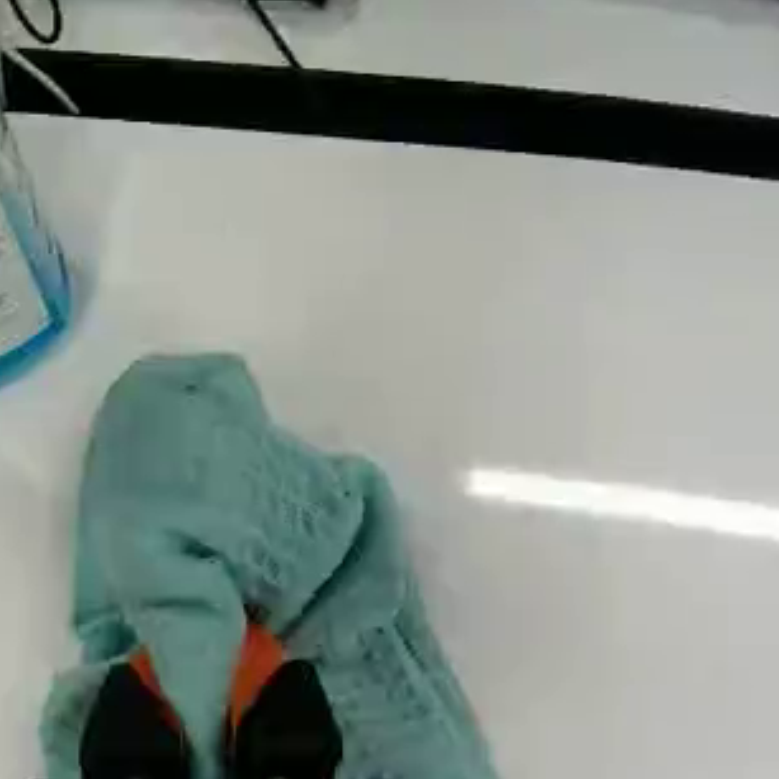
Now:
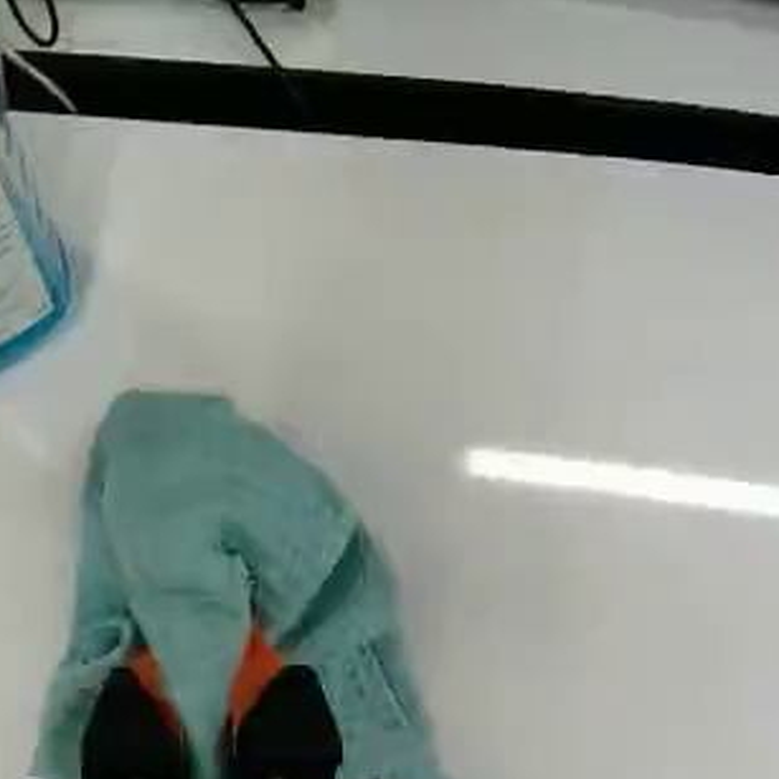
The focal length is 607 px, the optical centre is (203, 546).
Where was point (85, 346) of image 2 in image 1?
[85, 364]
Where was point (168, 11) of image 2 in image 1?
[181, 8]
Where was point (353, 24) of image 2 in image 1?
[377, 22]
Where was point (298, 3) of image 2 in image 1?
[319, 1]
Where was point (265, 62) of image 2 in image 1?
[284, 62]
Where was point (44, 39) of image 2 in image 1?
[46, 36]
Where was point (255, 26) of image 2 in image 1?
[273, 24]
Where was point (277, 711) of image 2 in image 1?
moved
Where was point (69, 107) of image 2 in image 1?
[71, 108]
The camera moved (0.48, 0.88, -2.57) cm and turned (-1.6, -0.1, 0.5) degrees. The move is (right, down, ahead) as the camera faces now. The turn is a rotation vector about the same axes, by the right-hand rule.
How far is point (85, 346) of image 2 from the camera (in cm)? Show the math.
Match in image 1: (85, 364)
Lens distortion: small
Without the rotation = (85, 364) rotated by (1.6, 0.1, -0.5) degrees = (83, 346)
Parallax in x = 83 − 85 = -2 px, too small to triangulate
Depth ≈ 25.8 cm
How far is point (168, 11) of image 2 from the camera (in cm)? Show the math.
Match in image 1: (181, 8)
Lens distortion: small
Without the rotation = (181, 8) rotated by (1.6, 0.1, -0.5) degrees = (177, -23)
Parallax in y = -23 − 11 = -34 px
Pixels from centre = -23 − 546 = -569 px
Depth = (focal length × move down − pixels from centre × move ahead) / parallax = (607 × 0.88 − (-569) × (-2.57)) / (-34) = (534.16 − 1462.33) / (-34) = -928.17 / (-34) = 27.3 cm
